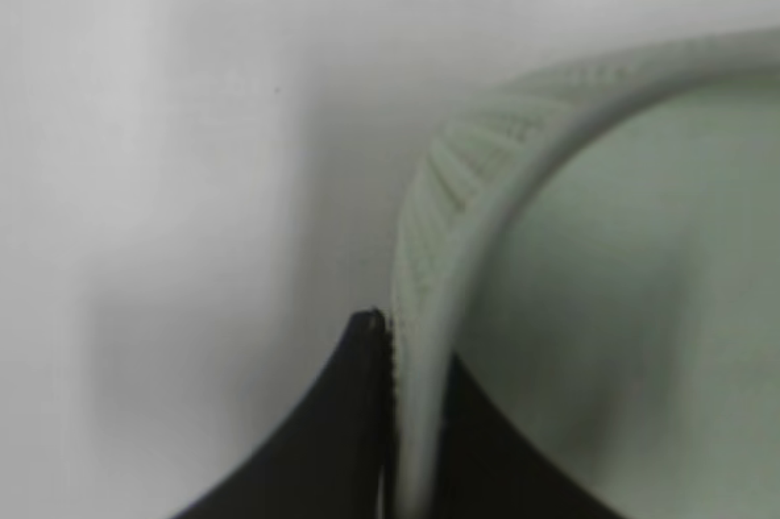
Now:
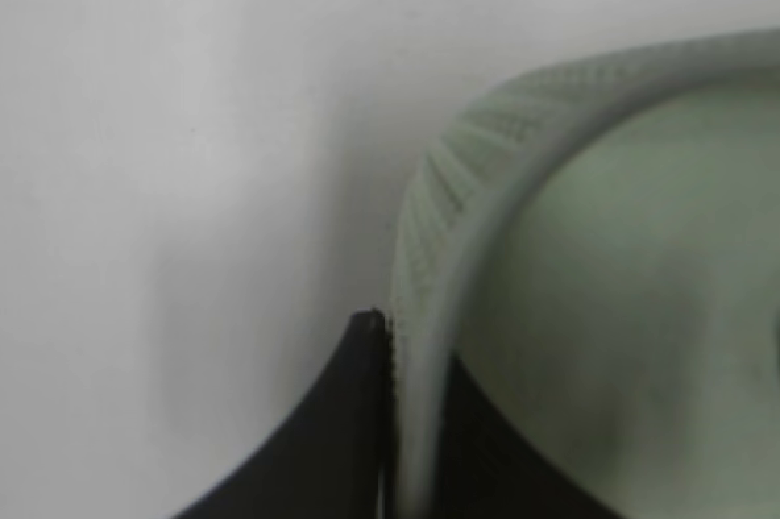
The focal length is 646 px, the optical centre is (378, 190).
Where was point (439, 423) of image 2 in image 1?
on the gripper
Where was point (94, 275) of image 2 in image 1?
[38, 306]
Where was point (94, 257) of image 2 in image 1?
[39, 285]
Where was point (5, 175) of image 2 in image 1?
out of view
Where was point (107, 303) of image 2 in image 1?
[53, 338]
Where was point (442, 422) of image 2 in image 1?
on the gripper
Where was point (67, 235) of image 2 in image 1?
[8, 258]
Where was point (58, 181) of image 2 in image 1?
out of view
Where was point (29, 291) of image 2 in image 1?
out of view
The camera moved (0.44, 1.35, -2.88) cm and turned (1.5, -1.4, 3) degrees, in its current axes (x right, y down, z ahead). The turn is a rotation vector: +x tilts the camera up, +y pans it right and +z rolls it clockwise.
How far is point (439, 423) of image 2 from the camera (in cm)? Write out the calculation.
In image 1: it moves with the camera, so can't triangulate
Depth ≈ 8.2 cm
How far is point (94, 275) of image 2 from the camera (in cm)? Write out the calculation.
In image 1: (38, 306)
Lens distortion: small
Corrected for the turn = (38, 306) rotated by (-1.5, 1.4, -3) degrees = (63, 339)
Shift in y = 339 - 275 = 64 px
Pixels from centre = 339 - 190 = 149 px
Depth = (focal length · move down - pixels from centre · move ahead) / shift = (646 · 1.35 - 149 · (-2.88)) / 64 = (872.1 - (-429.12)) / 64 = 1301.22 / 64 = 20.3 cm
